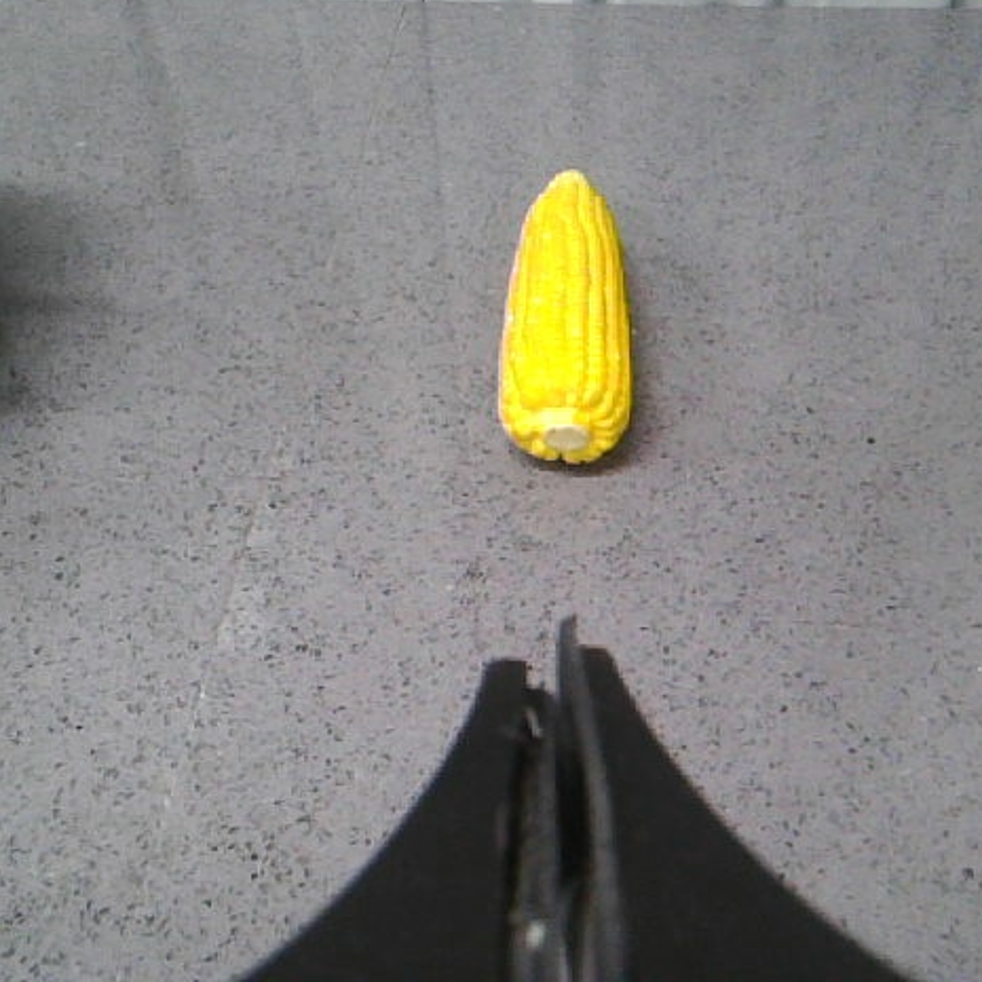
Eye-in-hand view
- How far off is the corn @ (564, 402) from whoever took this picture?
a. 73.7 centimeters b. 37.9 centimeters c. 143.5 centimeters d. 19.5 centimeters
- b
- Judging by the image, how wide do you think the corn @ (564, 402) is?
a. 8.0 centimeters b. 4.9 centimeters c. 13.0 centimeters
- b
